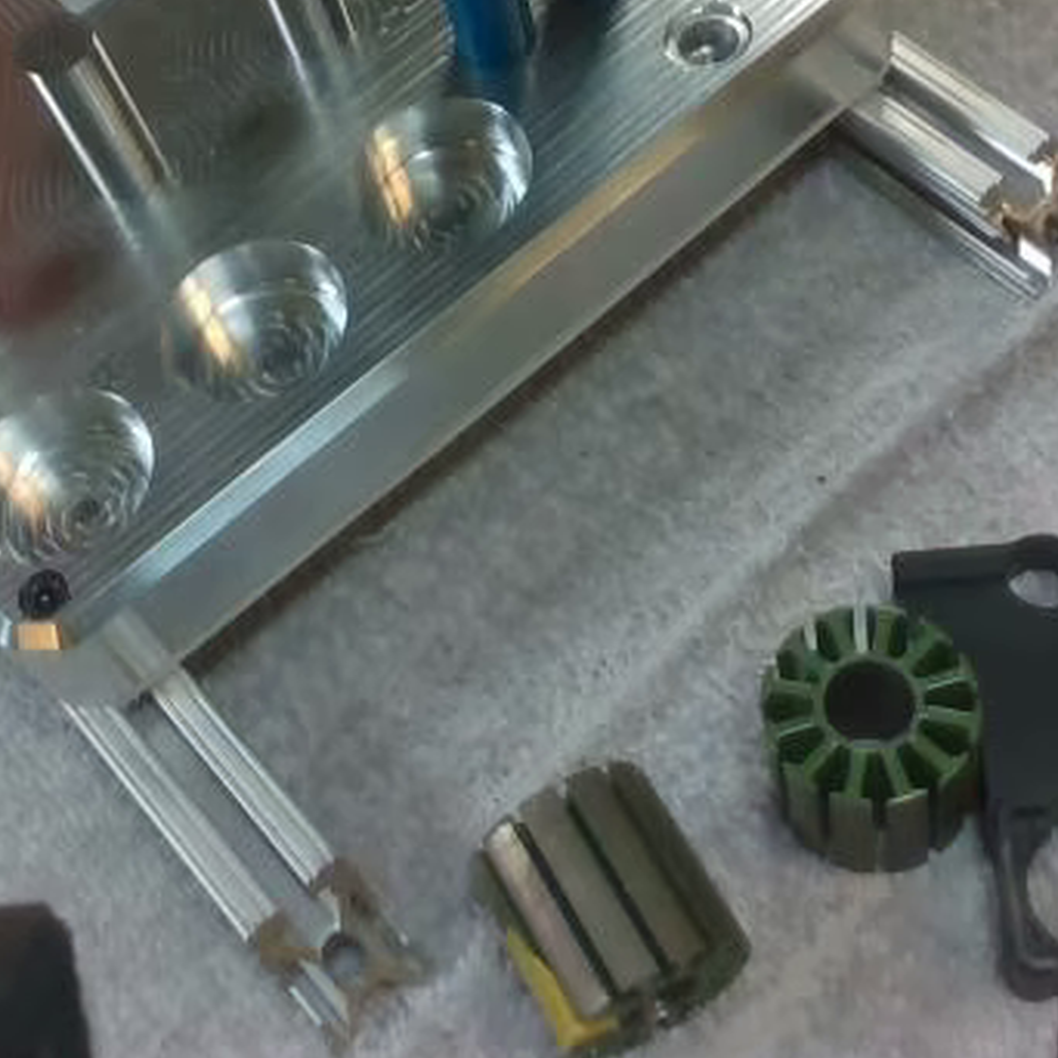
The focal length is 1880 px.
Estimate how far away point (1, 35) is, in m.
0.439
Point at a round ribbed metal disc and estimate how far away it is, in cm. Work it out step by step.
Pixel: (867, 697)
Edge pixels: (870, 607), (870, 870)
Apparent size = 870 - 607 = 263 px
True size ≈ 5.0 cm
Depth = focal length * true size / apparent size = 1880 * 5.0 / 263 = 35.7 cm
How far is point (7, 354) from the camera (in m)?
0.393
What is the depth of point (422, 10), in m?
0.420
